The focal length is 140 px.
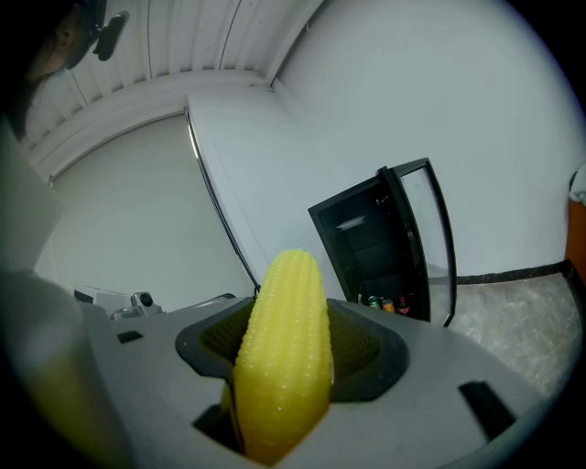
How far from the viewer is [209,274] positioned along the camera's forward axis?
36.14 inches

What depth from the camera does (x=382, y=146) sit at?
2.800ft

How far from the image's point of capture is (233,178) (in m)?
0.913

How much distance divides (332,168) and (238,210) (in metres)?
0.960

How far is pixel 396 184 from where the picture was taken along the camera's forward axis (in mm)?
412

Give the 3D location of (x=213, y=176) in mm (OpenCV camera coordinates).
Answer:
(-555, -391, 844)

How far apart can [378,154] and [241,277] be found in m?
1.455

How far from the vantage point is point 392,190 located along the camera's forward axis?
1.431 ft

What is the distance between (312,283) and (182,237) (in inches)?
44.87

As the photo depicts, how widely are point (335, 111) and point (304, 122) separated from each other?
1.264ft

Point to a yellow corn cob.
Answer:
[283,353]

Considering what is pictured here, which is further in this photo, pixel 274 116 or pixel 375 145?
pixel 274 116

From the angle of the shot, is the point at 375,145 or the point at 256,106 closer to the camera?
the point at 375,145

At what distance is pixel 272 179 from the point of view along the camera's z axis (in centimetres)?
106.0

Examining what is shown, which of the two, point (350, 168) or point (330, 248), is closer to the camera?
point (330, 248)

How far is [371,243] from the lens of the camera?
0.819 metres

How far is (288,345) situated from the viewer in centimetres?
5.9

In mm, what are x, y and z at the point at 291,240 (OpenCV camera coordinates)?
(-17, 59, 1050)
